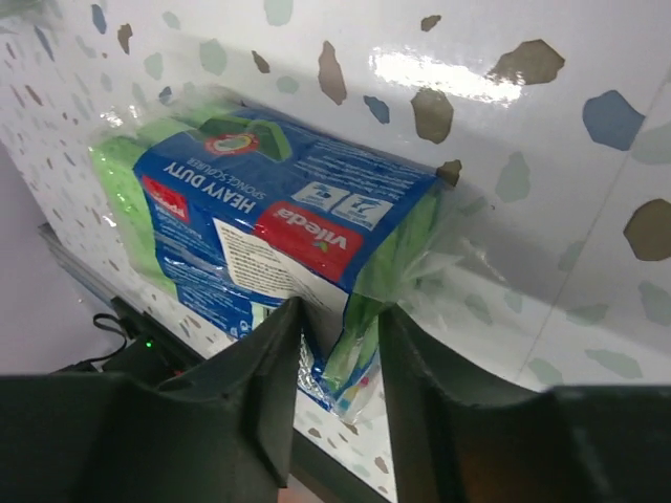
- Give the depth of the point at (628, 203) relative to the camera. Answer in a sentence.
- The point at (628, 203) appears at a camera distance of 110mm.
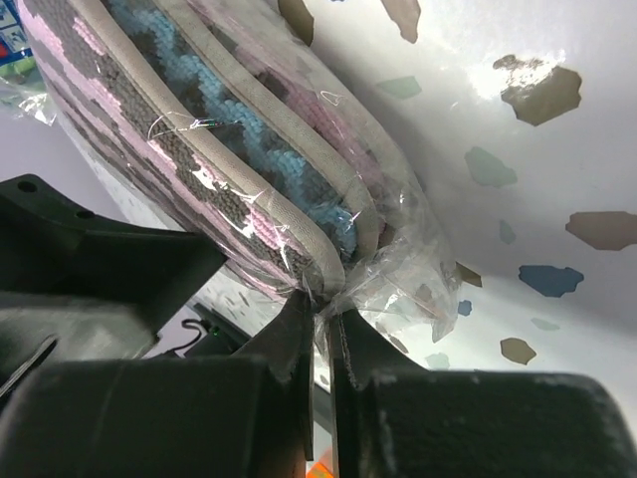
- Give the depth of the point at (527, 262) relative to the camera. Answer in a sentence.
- The point at (527, 262) appears at a camera distance of 118mm.
